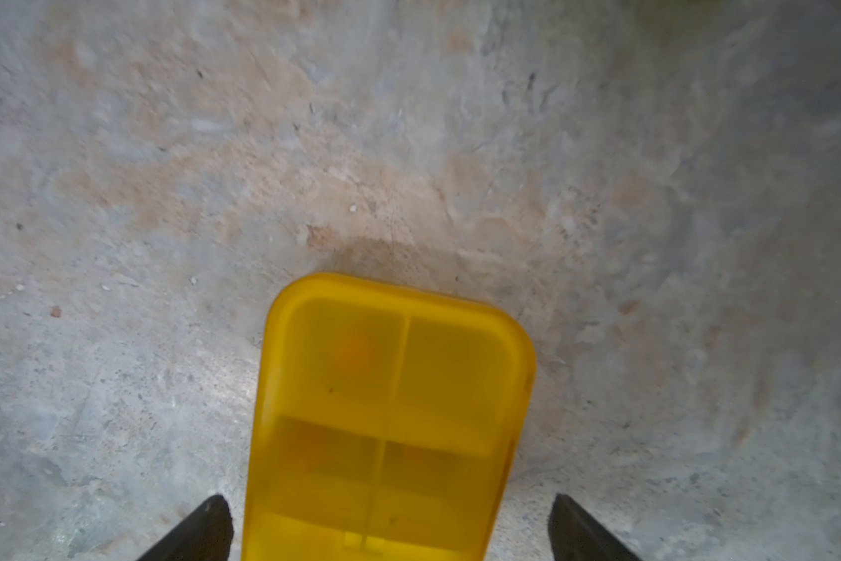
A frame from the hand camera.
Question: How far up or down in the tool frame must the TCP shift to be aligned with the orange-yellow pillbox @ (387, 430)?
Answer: up: 0.021 meters

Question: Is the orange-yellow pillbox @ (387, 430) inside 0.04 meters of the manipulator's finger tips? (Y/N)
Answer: Y

